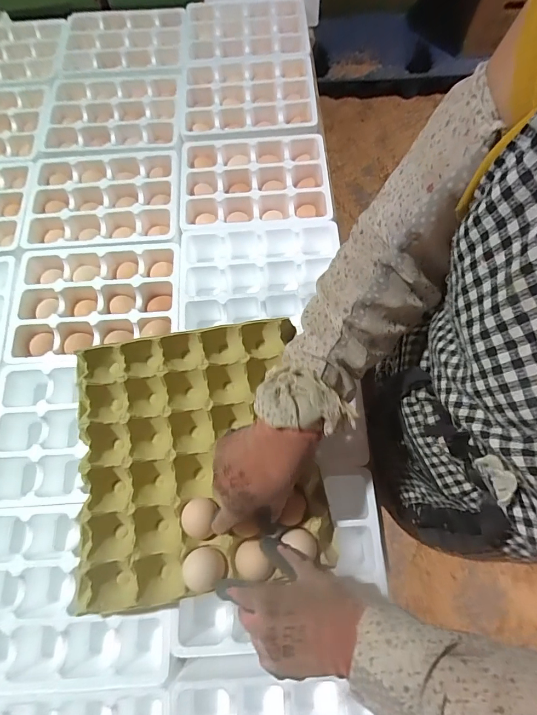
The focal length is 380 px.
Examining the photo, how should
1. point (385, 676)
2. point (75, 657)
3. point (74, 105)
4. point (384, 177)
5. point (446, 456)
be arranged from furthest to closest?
1. point (384, 177)
2. point (74, 105)
3. point (75, 657)
4. point (446, 456)
5. point (385, 676)

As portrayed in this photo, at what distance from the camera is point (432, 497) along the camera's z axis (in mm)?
457

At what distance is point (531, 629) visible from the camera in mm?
1129

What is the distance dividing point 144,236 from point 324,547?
20.13 inches

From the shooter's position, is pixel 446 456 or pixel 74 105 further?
pixel 74 105

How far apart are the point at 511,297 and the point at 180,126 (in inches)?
27.70

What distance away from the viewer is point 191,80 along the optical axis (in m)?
0.763

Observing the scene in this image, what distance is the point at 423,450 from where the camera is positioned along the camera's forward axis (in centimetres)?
40.0

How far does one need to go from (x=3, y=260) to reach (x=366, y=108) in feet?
7.716

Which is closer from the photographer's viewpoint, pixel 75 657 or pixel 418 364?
pixel 418 364

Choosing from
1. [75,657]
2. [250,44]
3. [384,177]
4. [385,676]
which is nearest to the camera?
[385,676]

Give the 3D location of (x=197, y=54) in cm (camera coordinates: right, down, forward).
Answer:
(-14.9, -63.7, 80.4)

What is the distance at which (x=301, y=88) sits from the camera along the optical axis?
2.447ft

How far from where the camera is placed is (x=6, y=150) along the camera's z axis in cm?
70.1

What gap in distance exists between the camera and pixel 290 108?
72.6 cm

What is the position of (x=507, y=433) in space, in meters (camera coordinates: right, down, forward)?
(0.150, 0.048, 0.240)

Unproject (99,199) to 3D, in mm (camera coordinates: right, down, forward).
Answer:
(-298, -279, 676)

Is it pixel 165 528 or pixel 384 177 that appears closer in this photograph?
pixel 165 528

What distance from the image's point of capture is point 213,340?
500 millimetres

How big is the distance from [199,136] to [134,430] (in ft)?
1.805

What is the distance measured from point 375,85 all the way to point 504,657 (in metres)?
2.757

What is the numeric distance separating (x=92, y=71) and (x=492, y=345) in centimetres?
93.7

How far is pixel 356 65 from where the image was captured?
2266mm
